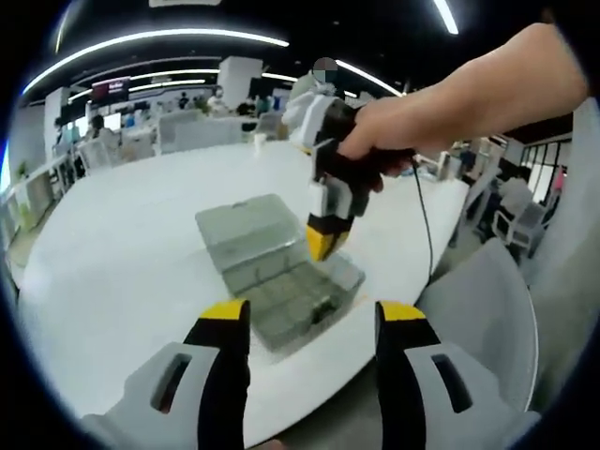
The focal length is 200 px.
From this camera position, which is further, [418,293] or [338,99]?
[418,293]

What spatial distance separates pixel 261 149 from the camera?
1032mm

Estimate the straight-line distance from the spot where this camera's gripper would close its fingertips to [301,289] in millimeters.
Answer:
174

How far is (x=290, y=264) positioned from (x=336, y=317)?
11.6 cm

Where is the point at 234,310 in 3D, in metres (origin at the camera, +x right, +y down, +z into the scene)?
(-0.038, 0.048, 0.090)

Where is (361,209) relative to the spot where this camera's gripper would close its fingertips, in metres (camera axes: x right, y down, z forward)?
(0.059, -0.060, 0.083)

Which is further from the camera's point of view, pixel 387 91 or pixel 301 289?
pixel 387 91

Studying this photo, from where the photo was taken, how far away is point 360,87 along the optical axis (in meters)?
4.037

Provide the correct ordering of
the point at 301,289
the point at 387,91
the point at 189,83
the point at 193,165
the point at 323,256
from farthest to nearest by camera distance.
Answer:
the point at 387,91 → the point at 189,83 → the point at 193,165 → the point at 301,289 → the point at 323,256

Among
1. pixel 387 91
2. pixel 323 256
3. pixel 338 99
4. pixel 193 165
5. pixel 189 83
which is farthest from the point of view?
pixel 387 91

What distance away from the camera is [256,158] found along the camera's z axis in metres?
0.868

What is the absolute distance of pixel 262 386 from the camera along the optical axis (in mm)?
154

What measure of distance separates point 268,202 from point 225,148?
2.757 feet

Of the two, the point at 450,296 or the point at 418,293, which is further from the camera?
the point at 418,293

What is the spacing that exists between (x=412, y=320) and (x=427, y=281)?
31.0 cm

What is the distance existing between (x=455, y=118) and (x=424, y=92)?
0.035 m

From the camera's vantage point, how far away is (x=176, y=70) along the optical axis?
2.900m

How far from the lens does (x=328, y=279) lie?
1.023 feet

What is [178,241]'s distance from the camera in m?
0.330

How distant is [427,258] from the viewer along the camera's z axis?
39.0cm

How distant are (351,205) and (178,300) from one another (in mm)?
266

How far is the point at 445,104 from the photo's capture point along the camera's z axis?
0.376 feet

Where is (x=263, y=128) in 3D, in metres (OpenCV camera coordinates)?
(-0.660, -1.322, 2.701)

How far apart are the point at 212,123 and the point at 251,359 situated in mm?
1211

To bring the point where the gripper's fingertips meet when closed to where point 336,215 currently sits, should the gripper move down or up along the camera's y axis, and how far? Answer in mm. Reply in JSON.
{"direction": "up", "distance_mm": 54}

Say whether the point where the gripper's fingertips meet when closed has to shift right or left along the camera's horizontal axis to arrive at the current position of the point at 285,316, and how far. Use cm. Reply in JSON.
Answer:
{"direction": "left", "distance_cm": 2.8}

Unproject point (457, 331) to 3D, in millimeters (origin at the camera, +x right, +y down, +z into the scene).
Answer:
(189, 144, 169)
